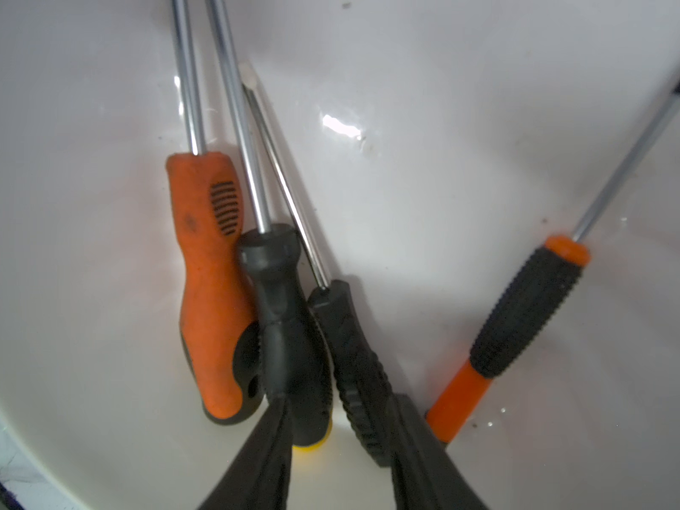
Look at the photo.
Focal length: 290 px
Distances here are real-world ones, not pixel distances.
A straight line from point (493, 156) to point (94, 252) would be 12.5 cm long.
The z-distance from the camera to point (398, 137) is 8.8 cm.
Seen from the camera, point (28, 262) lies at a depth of 7.5 cm.
